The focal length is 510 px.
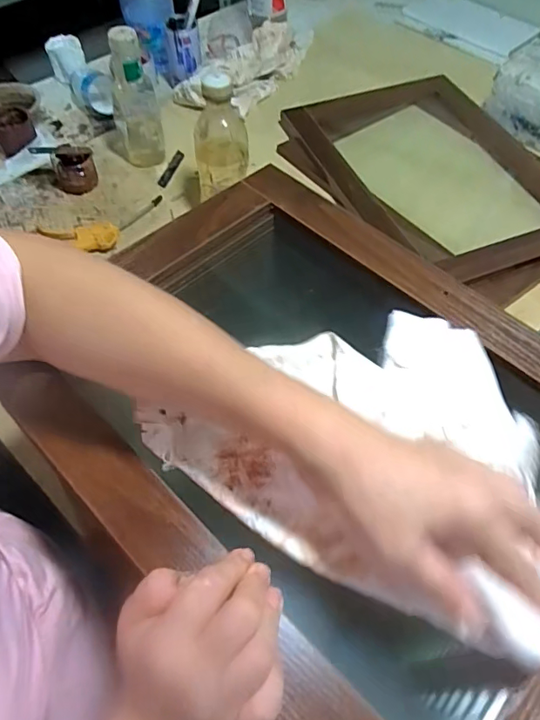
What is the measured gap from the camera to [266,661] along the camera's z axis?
0.867ft

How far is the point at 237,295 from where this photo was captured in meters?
0.508

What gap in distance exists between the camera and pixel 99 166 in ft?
2.965

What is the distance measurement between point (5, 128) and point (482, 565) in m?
0.931

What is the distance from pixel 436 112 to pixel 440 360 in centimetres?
72.9

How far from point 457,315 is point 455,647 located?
30.4 cm

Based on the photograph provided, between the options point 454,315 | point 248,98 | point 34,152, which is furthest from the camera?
point 248,98

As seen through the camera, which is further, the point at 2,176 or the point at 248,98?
the point at 248,98

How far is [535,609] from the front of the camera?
0.276m

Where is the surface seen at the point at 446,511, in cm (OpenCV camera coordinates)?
(9.0, 7.7, 26.1)

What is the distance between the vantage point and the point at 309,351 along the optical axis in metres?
0.408

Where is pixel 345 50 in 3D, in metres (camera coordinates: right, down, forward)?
(0.148, -0.609, 1.007)

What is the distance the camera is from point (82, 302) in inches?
11.34

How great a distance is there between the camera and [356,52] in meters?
1.015

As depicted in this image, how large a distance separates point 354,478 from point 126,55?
734 millimetres

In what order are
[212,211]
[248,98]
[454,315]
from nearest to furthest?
[454,315] < [212,211] < [248,98]

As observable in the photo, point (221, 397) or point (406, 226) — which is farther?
point (406, 226)

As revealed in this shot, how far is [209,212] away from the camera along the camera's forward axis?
0.489 meters

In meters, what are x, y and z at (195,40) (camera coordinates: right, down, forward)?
(-0.146, -0.626, 1.005)

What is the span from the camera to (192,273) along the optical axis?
0.482m

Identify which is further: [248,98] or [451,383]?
[248,98]

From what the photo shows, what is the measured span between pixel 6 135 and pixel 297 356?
2.442 ft

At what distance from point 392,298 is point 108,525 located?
0.292 meters
